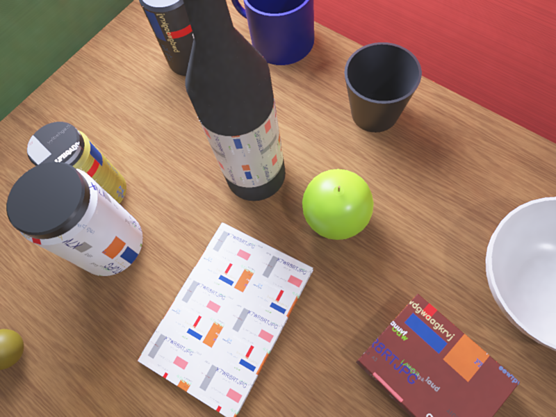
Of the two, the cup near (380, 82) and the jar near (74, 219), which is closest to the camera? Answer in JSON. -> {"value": "jar"}
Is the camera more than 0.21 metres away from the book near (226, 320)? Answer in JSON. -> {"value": true}
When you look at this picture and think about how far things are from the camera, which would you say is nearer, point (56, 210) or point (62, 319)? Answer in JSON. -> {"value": "point (56, 210)"}
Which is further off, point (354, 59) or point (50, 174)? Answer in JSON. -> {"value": "point (354, 59)"}
